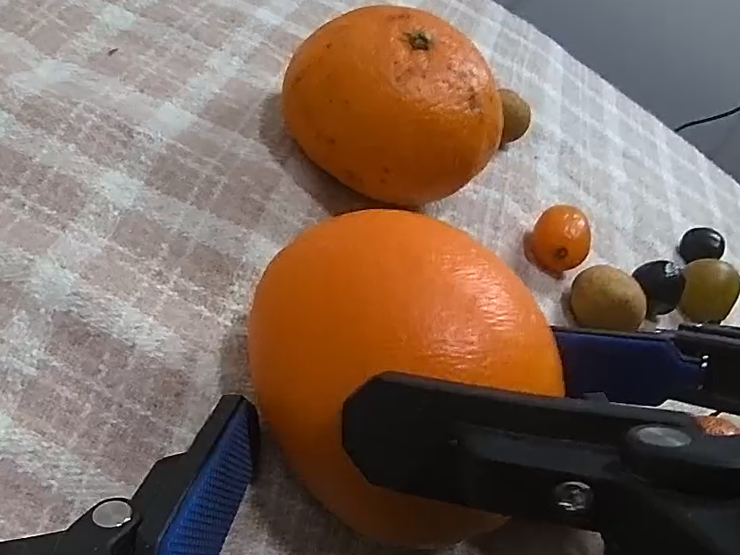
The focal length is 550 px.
Q1. Stretching a string straight from the camera to each, which of the green fruit at pixel (712, 284) or the large orange at pixel (390, 95) needs more string?
A1. the green fruit

Q2. Suppose the camera were aimed squarely at the green fruit at pixel (712, 284). Which way, left or right, should it pan to center the smooth orange at pixel (559, 244)?
A2. left

Q3. Is the large orange at pixel (390, 95) the wrong answer to 'which is more to the left in this image, the large orange at pixel (390, 95) or the smooth orange at pixel (559, 244)?'
A3. no

Q4. If pixel rows were numbered from the bottom of the photo upward, which of the green fruit at pixel (712, 284) or the large orange at pixel (390, 95) would sit on a lower-numbered row?
A4. the green fruit

Q5. After rotating the image a quarter turn to the left, would the large orange at pixel (390, 95) sit below or above the green fruit at pixel (712, 284)?
A5. below

Q6. Which of the large orange at pixel (390, 95) or the smooth orange at pixel (559, 244) would throw a shadow covering more area if both stood equally far from a single light?
A6. the large orange

